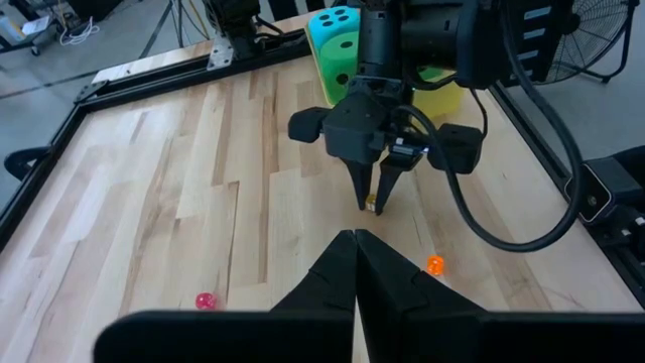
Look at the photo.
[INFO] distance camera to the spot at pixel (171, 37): 3.224 m.
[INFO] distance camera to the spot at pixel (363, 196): 0.356 m.
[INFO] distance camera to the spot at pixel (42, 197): 0.526 m.
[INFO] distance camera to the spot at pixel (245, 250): 0.377 m.
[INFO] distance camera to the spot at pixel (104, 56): 3.275 m.
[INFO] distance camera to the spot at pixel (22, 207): 0.512 m.
